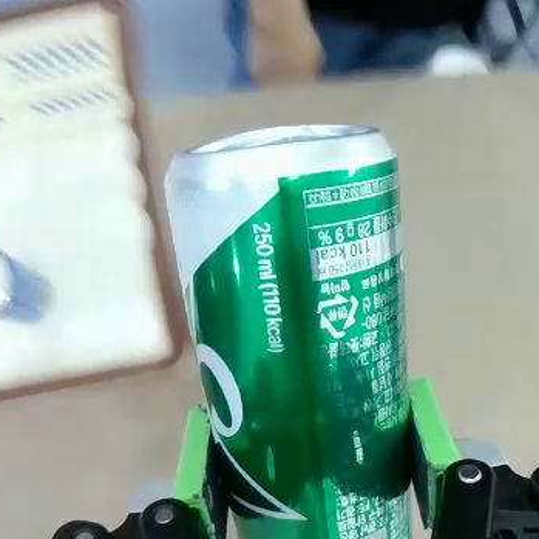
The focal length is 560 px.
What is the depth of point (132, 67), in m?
0.327
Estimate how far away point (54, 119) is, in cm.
48.1
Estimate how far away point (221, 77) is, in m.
1.467
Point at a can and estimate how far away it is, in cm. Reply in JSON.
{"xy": [284, 213], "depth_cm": 10.2}
